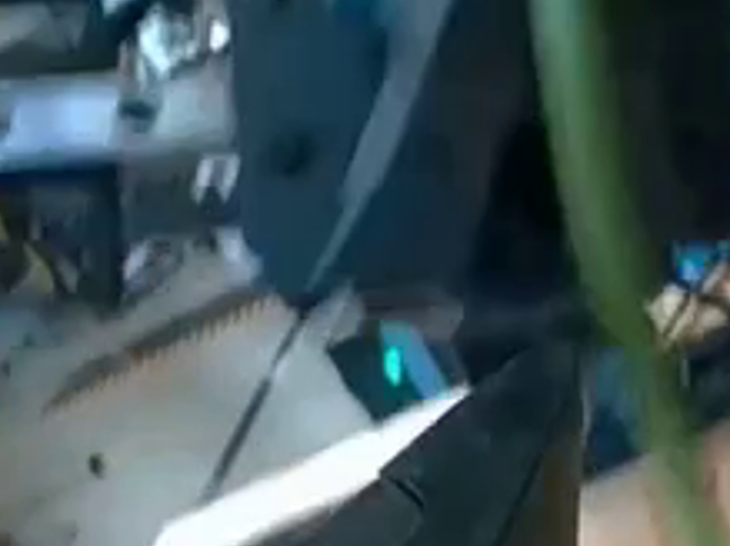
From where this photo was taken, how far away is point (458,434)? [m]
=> 0.082 meters
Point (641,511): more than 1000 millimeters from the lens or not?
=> no
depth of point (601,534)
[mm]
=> 541 millimeters
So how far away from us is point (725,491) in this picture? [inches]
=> 20.1 inches
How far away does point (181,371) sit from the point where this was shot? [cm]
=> 476.2 centimeters
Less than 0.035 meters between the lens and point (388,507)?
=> no
